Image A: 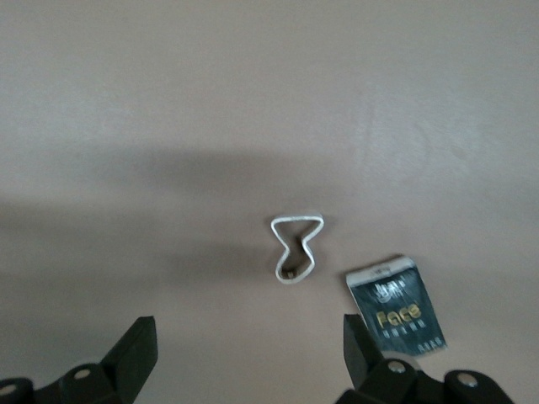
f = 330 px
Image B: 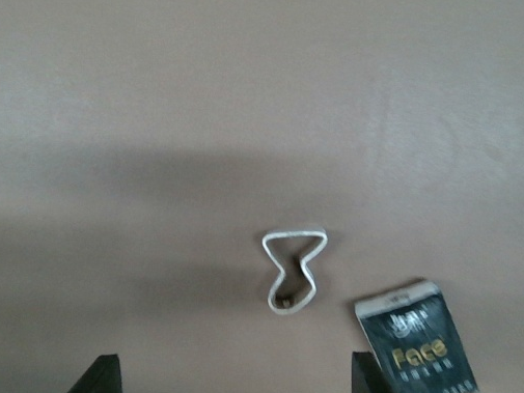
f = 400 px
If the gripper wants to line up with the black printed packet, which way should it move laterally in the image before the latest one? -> Right
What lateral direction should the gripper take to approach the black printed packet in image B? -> Right
